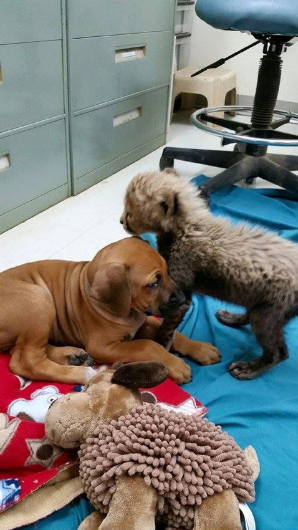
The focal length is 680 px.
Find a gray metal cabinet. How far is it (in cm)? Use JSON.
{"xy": [118, 66], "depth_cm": 220.5}
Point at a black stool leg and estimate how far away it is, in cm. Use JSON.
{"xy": [199, 157], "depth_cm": 224.7}
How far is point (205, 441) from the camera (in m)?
1.262
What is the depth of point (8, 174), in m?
1.903
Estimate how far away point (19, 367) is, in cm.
144.3
